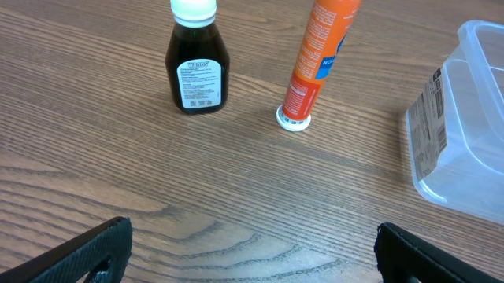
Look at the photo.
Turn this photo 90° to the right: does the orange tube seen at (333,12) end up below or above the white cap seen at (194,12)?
below
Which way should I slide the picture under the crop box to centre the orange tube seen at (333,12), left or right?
left
